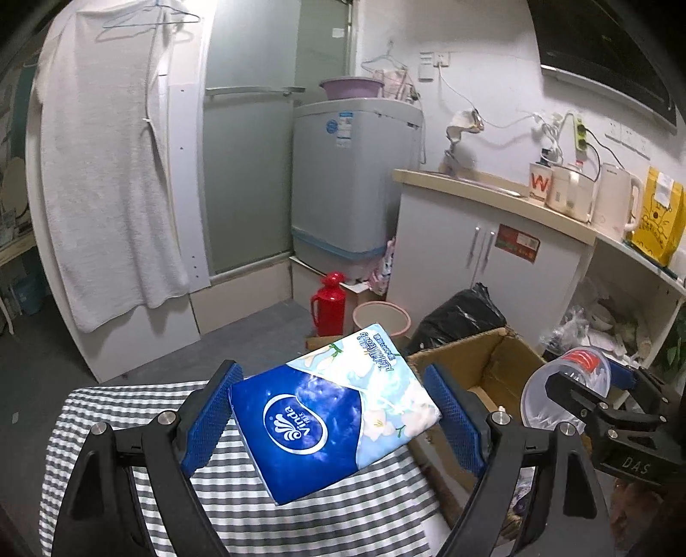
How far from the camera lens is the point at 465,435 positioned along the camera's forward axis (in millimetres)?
68

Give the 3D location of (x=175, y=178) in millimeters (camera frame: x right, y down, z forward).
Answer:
(-629, -464, 847)

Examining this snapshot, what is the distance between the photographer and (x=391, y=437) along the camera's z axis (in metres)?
0.082

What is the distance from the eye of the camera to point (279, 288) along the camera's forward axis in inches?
58.28

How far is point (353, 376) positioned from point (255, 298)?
1361 millimetres

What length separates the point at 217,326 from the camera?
1.282 m

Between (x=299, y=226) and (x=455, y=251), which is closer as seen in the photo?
(x=455, y=251)

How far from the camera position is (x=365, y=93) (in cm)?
93.4

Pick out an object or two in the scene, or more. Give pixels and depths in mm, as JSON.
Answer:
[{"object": "desk", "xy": [129, 403], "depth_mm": 313}]

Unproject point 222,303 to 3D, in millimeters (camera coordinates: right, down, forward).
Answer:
(-556, 49, 1254)

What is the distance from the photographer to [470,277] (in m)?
0.836

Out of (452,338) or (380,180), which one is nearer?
(452,338)

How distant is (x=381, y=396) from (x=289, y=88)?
1386 mm

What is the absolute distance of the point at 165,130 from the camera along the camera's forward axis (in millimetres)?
708

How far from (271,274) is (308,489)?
1.382 meters

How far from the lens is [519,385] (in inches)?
13.83

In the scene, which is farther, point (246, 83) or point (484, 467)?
point (246, 83)

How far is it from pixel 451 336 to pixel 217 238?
1.052m
